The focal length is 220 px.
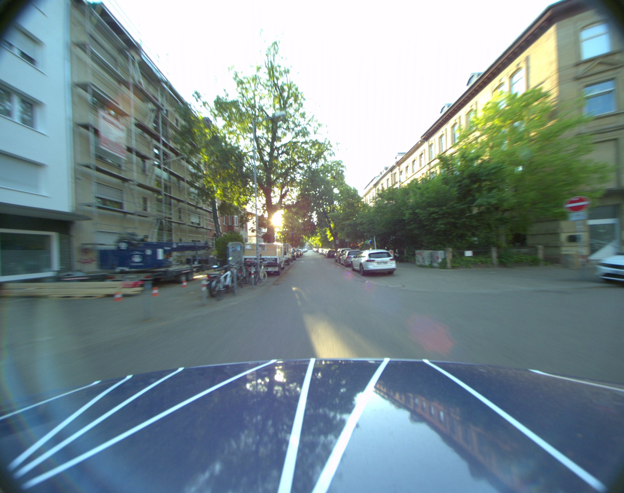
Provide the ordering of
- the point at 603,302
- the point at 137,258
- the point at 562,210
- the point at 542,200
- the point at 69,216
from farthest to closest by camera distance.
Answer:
the point at 542,200, the point at 562,210, the point at 69,216, the point at 137,258, the point at 603,302

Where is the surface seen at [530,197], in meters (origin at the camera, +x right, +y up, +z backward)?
(10.91, 2.56, -11.00)

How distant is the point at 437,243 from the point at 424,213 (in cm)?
218

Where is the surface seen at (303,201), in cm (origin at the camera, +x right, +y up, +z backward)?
(-95, 477, -2212)

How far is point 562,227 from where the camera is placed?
13105 mm

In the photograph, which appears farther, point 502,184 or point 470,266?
point 470,266

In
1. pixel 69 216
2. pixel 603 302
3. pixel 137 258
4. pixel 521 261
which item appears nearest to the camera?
pixel 603 302

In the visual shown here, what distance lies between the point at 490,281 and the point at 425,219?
4522mm

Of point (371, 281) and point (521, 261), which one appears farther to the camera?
point (521, 261)

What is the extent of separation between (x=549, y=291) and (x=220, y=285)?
11594mm

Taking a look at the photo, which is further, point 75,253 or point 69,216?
point 75,253

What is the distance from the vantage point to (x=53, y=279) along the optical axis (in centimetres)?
1001

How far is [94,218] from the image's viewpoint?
12.0 meters

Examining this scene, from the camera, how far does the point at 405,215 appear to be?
17003mm

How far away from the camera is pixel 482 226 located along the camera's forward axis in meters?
12.5

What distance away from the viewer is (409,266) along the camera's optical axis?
55.4 feet

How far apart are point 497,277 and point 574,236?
23.3ft

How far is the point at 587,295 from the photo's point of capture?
712 centimetres

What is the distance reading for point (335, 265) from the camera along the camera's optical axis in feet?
69.6

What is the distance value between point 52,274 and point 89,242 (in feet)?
7.49

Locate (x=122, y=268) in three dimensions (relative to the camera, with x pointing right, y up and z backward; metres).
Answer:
(-7.57, -0.79, -8.70)

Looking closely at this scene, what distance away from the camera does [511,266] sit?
12.9 metres

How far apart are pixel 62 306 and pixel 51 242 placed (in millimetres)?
4777
